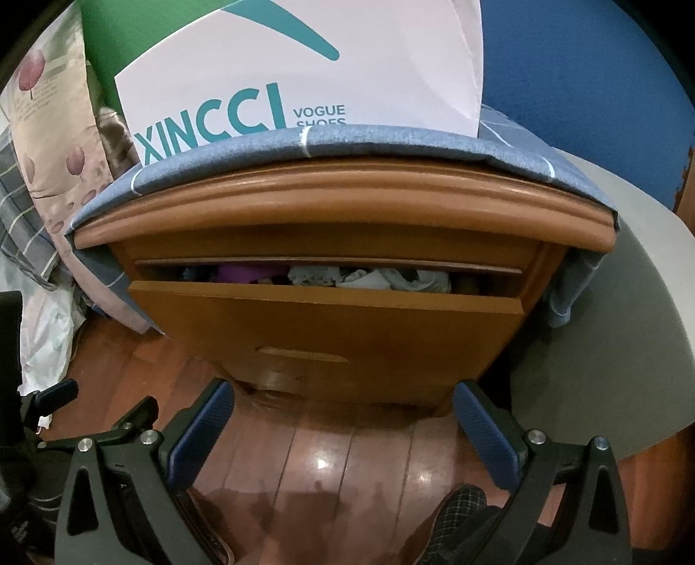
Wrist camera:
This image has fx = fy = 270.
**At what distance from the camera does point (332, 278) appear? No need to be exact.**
Approximately 29 centimetres.

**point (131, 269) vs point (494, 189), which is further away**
Point (131, 269).

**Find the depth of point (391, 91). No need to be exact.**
Approximately 12 centimetres.

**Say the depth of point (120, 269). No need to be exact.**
Approximately 25 centimetres.

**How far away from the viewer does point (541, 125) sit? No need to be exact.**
Approximately 33 centimetres.

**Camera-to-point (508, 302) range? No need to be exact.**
Approximately 18 centimetres.

